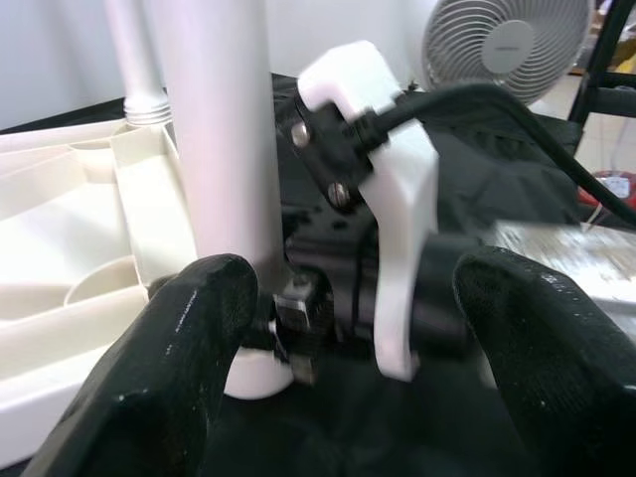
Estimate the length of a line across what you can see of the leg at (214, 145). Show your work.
Physical size ≈ 3.1 cm
Edge pixels: (178, 149), (274, 141)
Apparent size = √((274 - 178)² + (149 - 141)²) = 96 px
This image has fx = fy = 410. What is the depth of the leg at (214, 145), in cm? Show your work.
Distance from the camera = focal length · physical size / apparent size = 410 · 3.1 / 96 = 13.2 cm
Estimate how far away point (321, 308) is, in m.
0.132
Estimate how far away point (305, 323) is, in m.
0.128
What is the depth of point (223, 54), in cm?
11.1
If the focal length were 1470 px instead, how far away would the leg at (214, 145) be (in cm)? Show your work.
Distance from the camera = focal length · physical size / apparent size = 1470 · 3.1 / 96 = 47.5 cm
